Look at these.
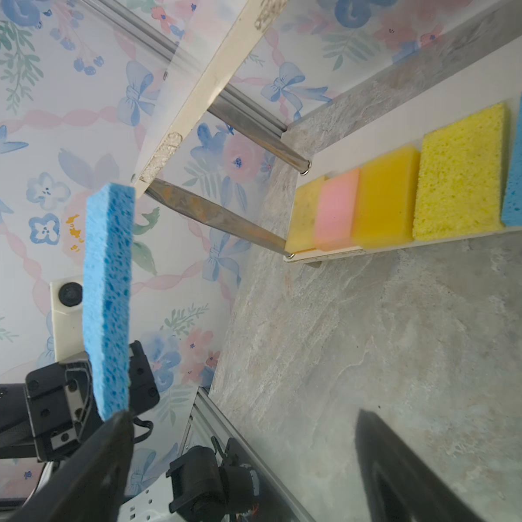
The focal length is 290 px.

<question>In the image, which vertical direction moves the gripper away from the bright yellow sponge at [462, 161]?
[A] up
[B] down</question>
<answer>[B]</answer>
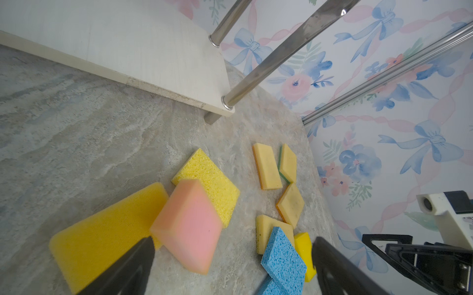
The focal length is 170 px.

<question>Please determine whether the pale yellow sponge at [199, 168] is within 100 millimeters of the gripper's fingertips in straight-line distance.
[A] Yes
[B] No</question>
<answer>[B]</answer>
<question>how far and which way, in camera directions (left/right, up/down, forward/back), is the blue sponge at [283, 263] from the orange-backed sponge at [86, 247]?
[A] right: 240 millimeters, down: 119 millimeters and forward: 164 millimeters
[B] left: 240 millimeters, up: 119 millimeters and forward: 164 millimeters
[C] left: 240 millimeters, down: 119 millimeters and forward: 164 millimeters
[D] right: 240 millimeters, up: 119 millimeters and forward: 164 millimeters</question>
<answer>[A]</answer>
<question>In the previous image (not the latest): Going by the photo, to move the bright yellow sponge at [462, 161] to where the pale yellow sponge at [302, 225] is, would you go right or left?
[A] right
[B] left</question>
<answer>[B]</answer>
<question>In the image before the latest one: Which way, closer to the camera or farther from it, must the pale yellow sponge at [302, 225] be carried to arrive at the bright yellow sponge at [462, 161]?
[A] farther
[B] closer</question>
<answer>[B]</answer>
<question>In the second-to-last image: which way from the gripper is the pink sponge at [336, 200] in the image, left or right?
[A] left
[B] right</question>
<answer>[B]</answer>
